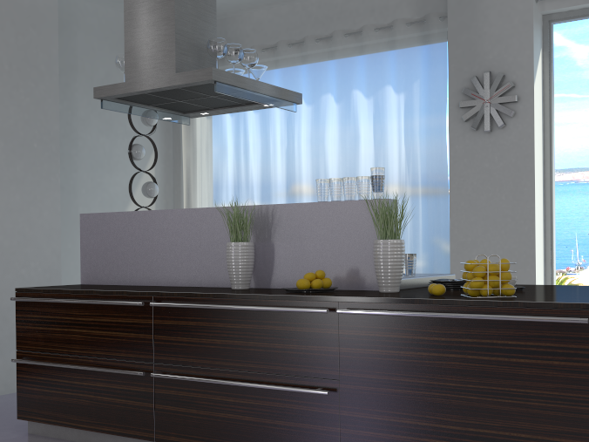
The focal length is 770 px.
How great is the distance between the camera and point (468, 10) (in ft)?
21.5

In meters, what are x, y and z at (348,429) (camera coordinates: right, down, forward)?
(0.23, 0.89, 3.28)

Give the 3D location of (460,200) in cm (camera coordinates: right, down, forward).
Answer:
(142, -18, 656)

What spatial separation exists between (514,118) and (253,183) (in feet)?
9.22

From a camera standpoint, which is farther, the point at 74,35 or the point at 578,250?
the point at 74,35

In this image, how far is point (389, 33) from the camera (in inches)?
280

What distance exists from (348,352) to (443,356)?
441mm

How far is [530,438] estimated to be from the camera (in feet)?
9.27

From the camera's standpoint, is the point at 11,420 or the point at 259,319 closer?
the point at 259,319

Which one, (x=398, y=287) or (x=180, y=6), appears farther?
(x=180, y=6)

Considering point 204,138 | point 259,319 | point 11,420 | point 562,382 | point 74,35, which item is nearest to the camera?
point 562,382

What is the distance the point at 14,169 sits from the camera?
6.01m

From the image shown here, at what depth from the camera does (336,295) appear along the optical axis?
3.36m

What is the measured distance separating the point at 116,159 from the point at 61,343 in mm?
3907

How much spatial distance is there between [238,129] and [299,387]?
4.94 m

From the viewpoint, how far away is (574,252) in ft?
20.5

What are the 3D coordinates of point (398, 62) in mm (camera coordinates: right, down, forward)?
(939, -1424, 6970)

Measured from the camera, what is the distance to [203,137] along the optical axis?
8328 millimetres

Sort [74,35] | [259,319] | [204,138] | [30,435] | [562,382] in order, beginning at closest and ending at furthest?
1. [562,382]
2. [259,319]
3. [30,435]
4. [74,35]
5. [204,138]

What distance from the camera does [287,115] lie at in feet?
25.2

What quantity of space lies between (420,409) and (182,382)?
129 centimetres

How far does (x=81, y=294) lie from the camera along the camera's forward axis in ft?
13.9

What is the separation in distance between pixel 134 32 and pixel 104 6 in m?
3.38
